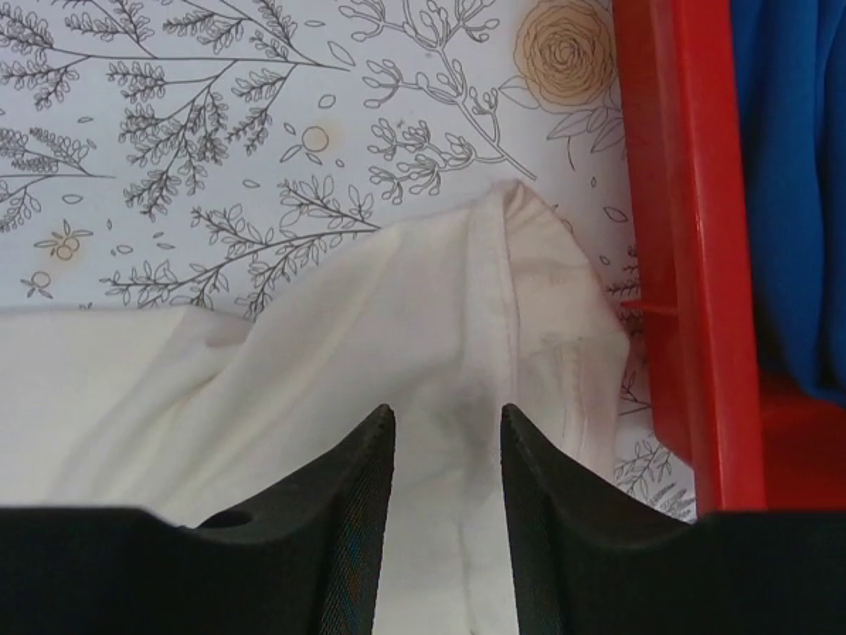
**The cream cloth located at [455, 315] within 3.2 cm of the fingers' ends? Reply YES or NO.**
NO

**How far should the hand move laterally to line up with the blue cloth located at [821, 63]? Use a full sentence.**
Taken left-right from the claw, the blue cloth located at [821, 63] is located 10 cm right.

**Exercise: find the lateral displacement from the fingertips to the red tray located at [754, 450]. Use a full sentence.**
In the left-right direction, the red tray located at [754, 450] is displaced from the claw by 8 cm right.

**How far past the fingertips, in the pointing direction, is the blue cloth located at [821, 63]? Use a full sentence.**
Depth-wise, along the approach, the blue cloth located at [821, 63] lies in front of the fingers by 7 cm.

